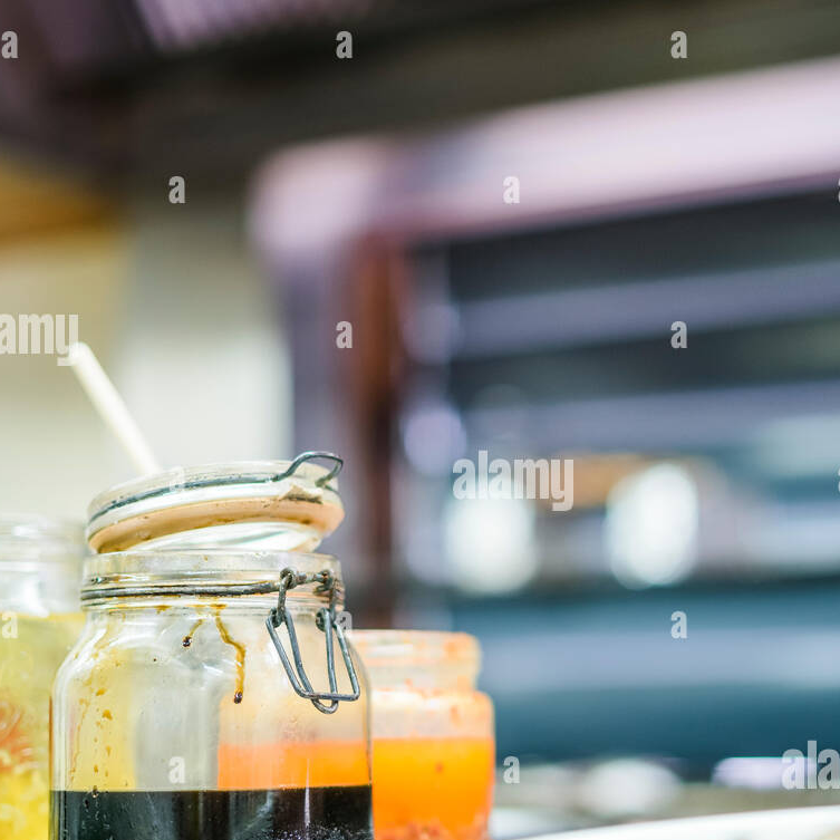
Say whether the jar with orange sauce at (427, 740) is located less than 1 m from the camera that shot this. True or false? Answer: True
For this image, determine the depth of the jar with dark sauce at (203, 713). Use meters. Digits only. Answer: 0.636
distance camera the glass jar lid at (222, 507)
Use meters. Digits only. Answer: 0.658
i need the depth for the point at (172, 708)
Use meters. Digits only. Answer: 0.637
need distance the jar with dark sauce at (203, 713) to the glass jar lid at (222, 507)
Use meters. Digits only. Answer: 0.069
